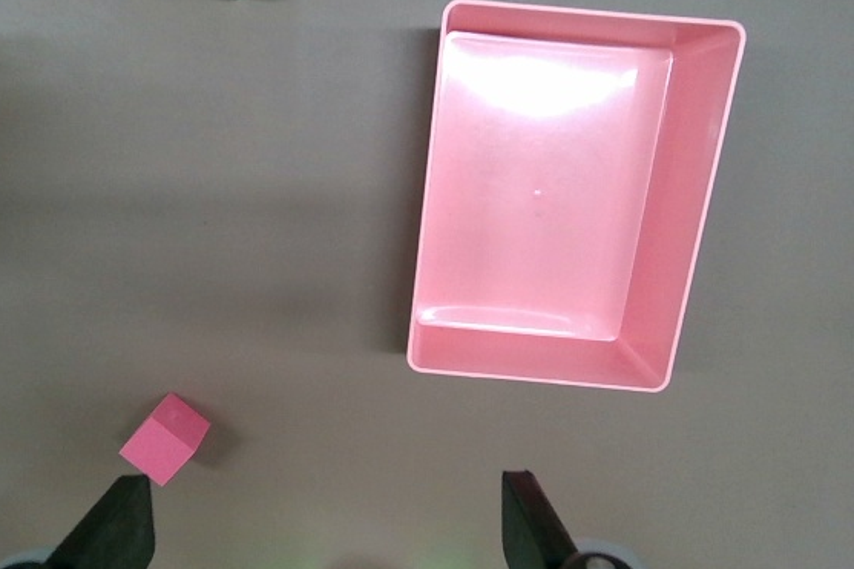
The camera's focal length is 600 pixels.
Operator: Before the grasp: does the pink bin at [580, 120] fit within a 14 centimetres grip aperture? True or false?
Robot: False
